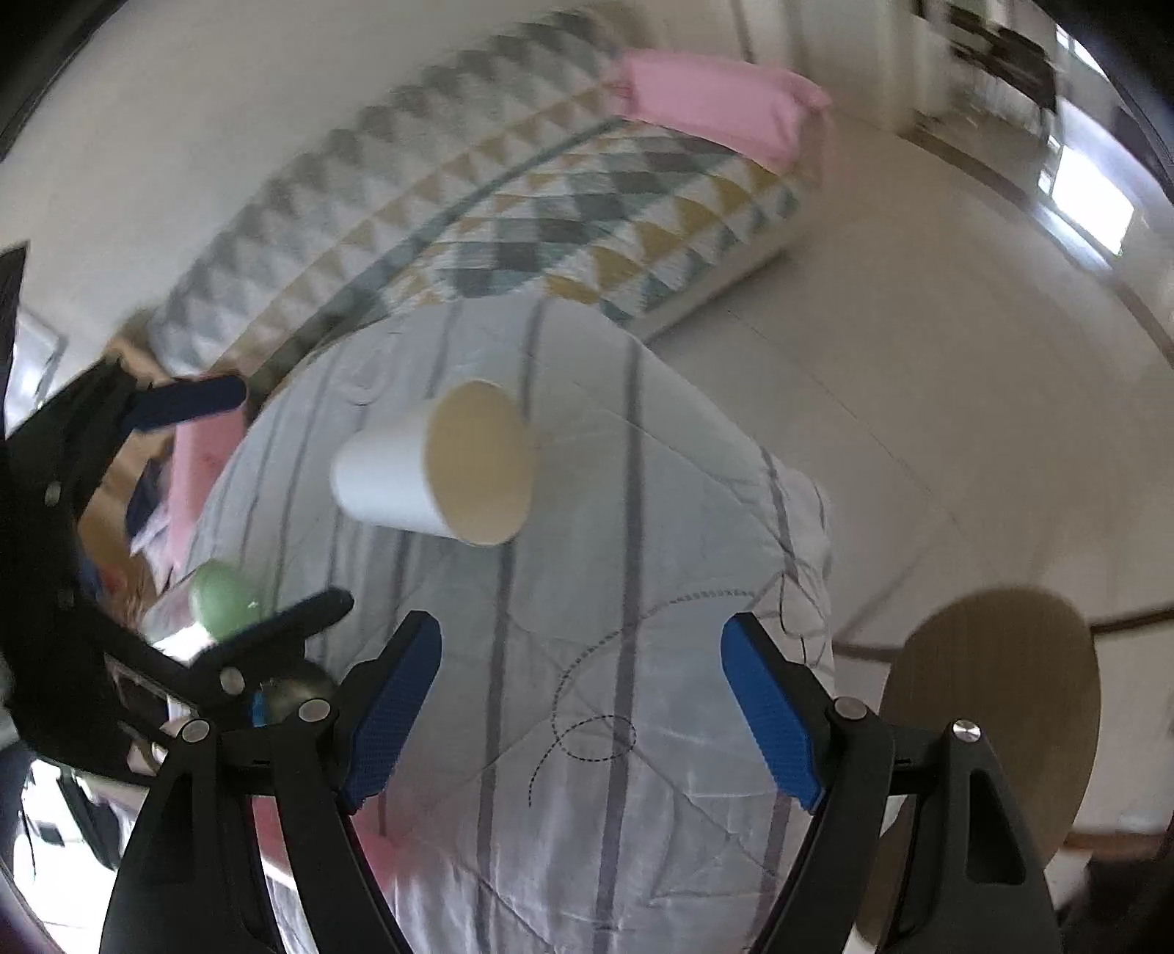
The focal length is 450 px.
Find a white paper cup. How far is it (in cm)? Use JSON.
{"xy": [450, 468], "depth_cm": 17.1}
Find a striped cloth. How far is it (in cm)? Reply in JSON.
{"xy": [580, 793], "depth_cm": 16.3}
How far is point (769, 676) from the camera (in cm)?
8.4
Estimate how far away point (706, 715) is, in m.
0.160
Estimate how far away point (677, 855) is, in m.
0.140
